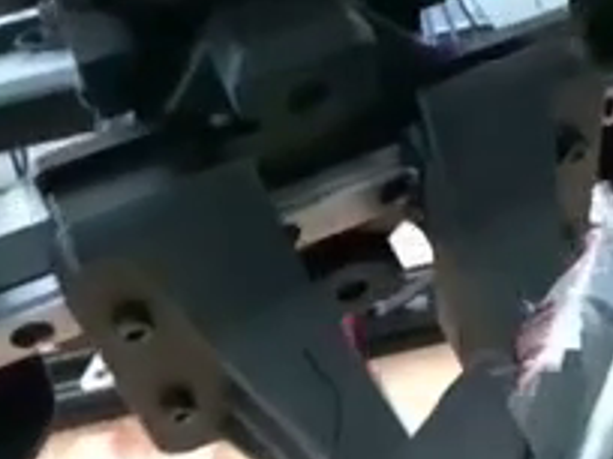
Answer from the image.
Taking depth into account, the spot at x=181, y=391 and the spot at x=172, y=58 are five centimetres apart.
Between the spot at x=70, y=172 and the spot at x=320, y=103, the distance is four centimetres.
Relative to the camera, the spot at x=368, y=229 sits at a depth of seventeen centimetres.
